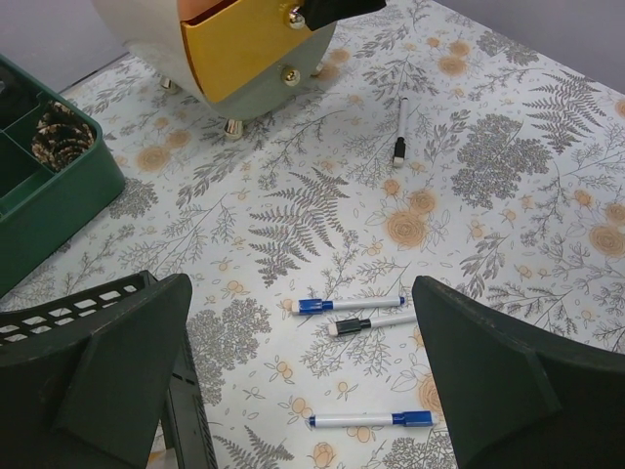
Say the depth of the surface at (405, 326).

372 mm

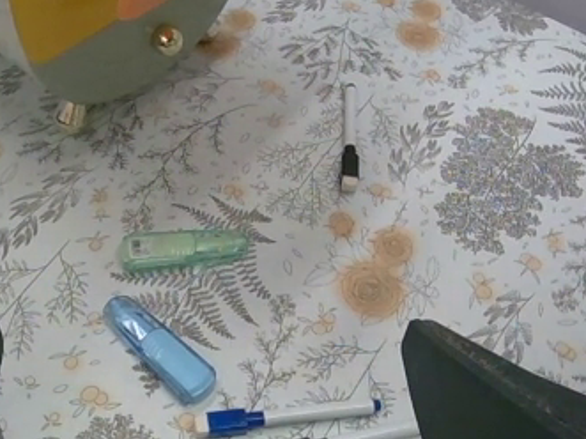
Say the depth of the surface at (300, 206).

509 mm

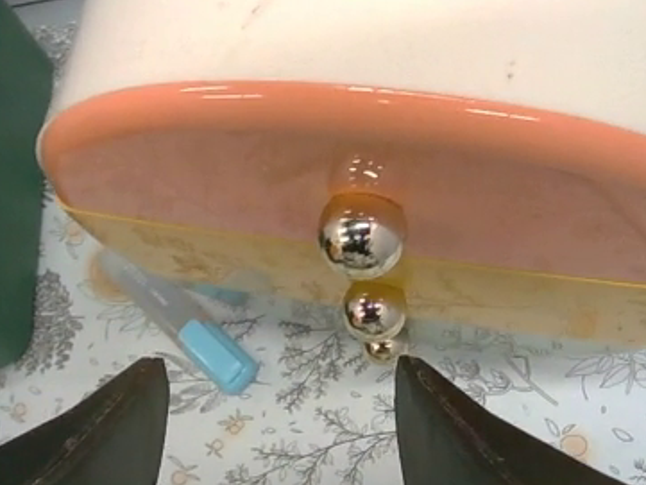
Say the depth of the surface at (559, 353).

367 mm

